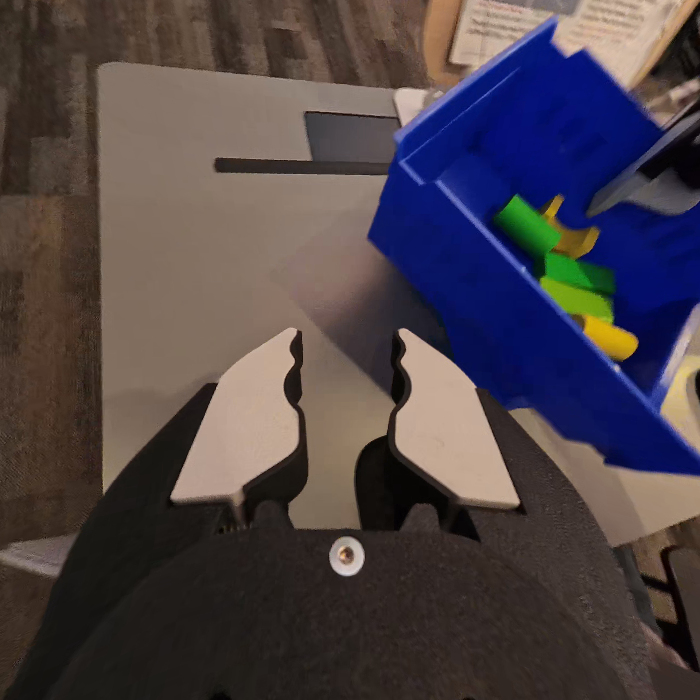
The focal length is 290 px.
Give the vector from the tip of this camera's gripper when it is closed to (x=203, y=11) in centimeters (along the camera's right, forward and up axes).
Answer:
(-70.9, 128.4, 164.1)

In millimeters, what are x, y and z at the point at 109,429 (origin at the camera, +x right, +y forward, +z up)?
(-243, 297, -80)

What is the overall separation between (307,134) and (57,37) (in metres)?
1.708

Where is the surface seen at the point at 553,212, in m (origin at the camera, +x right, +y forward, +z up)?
(0.203, 0.294, 0.138)

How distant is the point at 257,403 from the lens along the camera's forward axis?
0.279 feet

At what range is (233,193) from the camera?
1.297 ft

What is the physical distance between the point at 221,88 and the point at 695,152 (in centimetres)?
55.0

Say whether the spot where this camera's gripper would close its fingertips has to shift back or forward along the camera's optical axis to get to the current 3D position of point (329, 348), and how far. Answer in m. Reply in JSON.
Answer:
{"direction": "forward", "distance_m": 0.224}

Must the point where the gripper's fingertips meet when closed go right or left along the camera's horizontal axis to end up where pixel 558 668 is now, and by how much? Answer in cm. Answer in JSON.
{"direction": "right", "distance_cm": 2.9}

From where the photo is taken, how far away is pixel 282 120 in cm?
44.3

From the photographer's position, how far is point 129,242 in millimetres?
349

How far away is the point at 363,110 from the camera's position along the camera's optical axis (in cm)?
48.3

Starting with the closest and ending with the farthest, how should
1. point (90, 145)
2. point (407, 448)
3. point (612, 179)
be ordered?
point (407, 448), point (612, 179), point (90, 145)

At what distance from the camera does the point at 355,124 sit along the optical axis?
1.550 feet

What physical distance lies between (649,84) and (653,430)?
3309 mm

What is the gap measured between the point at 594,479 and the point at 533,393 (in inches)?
10.84

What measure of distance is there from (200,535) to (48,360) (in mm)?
1261

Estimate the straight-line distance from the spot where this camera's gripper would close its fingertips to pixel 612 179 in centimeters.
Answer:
31.4

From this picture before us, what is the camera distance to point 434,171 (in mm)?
280

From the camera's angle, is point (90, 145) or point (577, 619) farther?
point (90, 145)

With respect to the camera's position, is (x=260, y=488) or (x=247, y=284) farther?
(x=247, y=284)

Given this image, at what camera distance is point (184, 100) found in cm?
41.5

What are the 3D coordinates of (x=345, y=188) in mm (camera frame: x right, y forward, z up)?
(-7, 437, 240)

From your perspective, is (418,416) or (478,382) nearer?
(418,416)

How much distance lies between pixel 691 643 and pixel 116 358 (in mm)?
954

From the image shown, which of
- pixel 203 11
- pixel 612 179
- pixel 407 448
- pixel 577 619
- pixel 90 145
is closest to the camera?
pixel 577 619

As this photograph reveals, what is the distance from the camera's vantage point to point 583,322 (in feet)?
0.867
